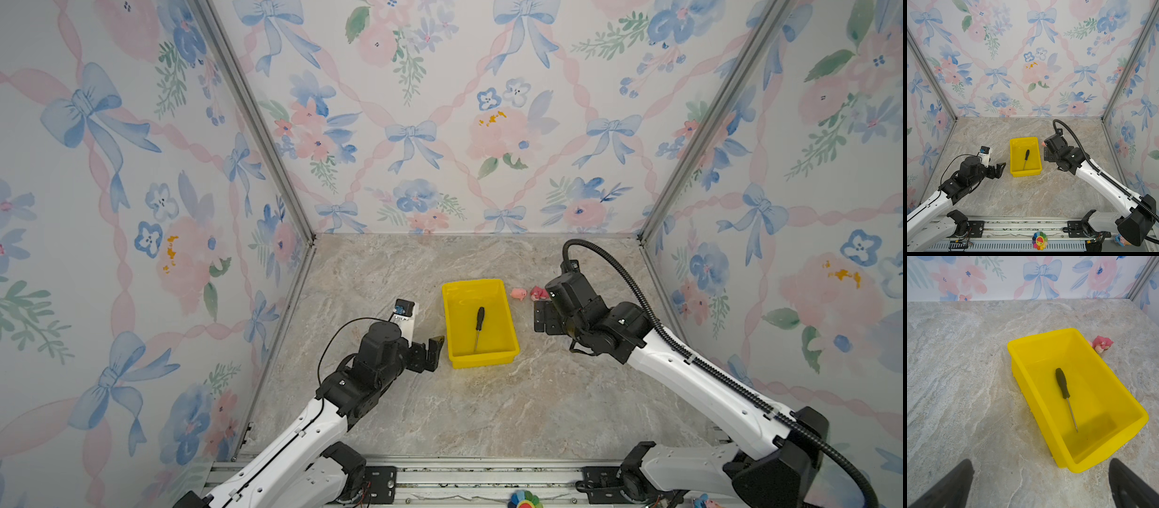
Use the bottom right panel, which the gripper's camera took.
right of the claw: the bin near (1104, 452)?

Yes.

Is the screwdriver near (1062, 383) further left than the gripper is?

No.

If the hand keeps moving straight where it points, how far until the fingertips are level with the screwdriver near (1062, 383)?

22.7 centimetres.

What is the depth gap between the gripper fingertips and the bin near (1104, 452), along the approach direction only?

7.8 centimetres.

